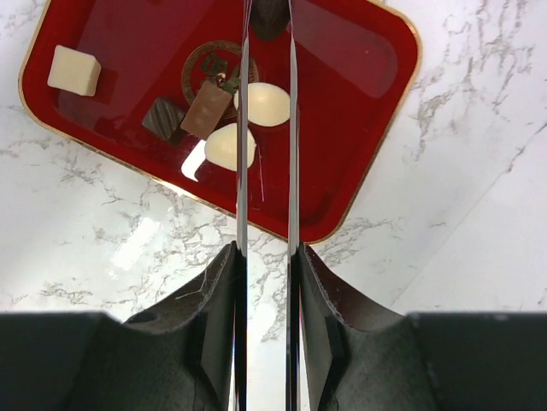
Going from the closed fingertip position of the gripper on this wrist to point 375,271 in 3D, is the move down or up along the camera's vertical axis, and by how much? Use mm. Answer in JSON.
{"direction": "down", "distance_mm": 28}

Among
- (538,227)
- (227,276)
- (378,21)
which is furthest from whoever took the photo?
(538,227)

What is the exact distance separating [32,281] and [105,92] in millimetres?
156

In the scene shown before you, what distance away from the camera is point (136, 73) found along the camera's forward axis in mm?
239

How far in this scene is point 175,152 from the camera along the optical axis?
9.54 inches

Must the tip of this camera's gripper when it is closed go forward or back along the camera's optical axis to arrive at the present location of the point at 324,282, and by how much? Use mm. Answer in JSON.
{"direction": "back", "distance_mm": 49}

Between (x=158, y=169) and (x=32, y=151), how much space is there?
0.330 feet

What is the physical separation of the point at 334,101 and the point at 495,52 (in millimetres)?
119

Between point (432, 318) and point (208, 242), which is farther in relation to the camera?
point (208, 242)

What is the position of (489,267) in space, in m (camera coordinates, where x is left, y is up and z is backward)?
(-0.163, -0.046, -0.248)

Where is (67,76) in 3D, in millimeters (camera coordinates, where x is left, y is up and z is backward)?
(138, 87, -222)

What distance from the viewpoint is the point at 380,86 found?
23.7 centimetres

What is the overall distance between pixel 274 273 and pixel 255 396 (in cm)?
10.0

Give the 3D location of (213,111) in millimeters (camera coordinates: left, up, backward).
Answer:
(39, 63, -224)

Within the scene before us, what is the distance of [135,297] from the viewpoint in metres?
0.255

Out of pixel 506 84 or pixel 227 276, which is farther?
pixel 506 84

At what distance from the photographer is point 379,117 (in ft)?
0.762

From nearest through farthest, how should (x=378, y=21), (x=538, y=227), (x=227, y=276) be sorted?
(x=227, y=276), (x=378, y=21), (x=538, y=227)

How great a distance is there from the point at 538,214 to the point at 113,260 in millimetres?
320

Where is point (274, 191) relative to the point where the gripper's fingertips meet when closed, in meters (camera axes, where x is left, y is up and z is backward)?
(-0.004, 0.032, -0.096)

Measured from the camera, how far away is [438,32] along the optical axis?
234 mm

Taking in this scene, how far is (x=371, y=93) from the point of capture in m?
0.237

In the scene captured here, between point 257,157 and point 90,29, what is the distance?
0.151 metres

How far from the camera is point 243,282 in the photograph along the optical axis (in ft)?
0.436

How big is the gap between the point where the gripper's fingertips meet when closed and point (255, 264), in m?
0.105

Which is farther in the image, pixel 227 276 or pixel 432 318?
pixel 227 276

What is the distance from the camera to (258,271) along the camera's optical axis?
0.252 meters
